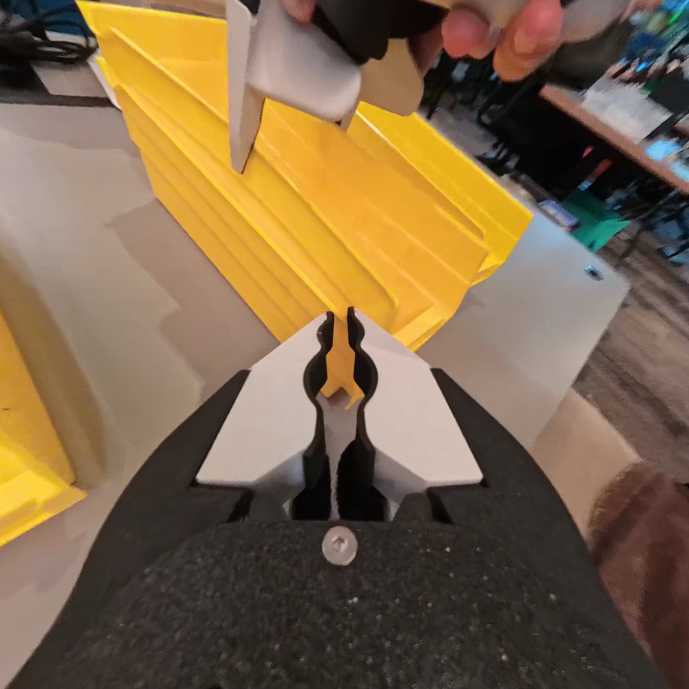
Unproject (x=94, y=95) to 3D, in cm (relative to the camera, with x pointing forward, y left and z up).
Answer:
(34.2, 29.6, 29.5)

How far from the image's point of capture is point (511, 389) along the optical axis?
30.5cm

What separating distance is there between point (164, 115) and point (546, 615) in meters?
0.279

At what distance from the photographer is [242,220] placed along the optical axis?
172 mm

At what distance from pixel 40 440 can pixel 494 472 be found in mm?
186

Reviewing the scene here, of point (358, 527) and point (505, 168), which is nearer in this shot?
point (358, 527)

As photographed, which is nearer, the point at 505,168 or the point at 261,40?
the point at 261,40

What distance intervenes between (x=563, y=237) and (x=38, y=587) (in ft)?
2.610

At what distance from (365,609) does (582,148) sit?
84.94 inches

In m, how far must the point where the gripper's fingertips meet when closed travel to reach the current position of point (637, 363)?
2.174

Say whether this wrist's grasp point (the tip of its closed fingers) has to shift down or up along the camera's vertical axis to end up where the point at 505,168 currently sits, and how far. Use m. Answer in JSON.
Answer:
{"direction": "up", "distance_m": 1.123}

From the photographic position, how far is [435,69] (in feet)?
9.856

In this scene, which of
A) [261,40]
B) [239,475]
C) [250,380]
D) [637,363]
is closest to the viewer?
[239,475]

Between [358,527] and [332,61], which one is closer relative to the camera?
[358,527]

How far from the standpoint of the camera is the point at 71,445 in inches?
6.63

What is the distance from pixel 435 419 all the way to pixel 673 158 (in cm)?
211.3

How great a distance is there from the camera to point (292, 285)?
166 millimetres

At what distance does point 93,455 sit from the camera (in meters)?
0.169

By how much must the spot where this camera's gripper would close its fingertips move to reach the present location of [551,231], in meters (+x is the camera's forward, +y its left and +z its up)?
(0.412, -0.403, 0.206)

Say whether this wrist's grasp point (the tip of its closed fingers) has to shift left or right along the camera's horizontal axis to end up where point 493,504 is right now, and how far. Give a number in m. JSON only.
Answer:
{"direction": "right", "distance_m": 0.031}

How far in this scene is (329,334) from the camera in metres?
0.124

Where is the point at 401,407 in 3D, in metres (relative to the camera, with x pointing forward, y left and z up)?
(0.082, -0.016, -0.018)

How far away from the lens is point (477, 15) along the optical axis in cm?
10.8

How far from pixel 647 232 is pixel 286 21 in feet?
14.195

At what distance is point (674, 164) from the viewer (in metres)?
1.233

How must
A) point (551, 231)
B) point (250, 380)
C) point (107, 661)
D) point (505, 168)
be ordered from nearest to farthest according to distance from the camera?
point (107, 661)
point (250, 380)
point (551, 231)
point (505, 168)

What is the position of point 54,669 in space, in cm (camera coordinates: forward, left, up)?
(4.0, 4.0, -4.5)
